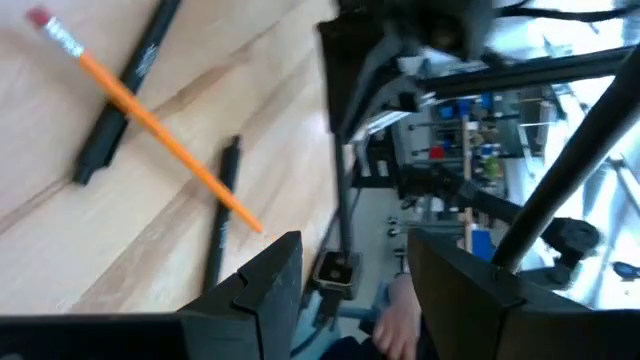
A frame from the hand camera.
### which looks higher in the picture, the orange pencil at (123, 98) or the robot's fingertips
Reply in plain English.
In the picture, the orange pencil at (123, 98) appears higher than the robot's fingertips.

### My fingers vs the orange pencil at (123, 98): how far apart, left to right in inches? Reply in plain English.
Roughly 4.1 inches to the left for the orange pencil at (123, 98).

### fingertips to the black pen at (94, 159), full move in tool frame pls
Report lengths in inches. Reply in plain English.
Looks like 4.5 inches to the left, 0.6 inches up and 1.8 inches forward.

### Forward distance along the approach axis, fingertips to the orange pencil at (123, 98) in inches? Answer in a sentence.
I'd say 2.4 inches.

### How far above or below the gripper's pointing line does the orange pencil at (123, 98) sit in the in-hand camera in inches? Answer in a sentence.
The orange pencil at (123, 98) is 1.6 inches up.

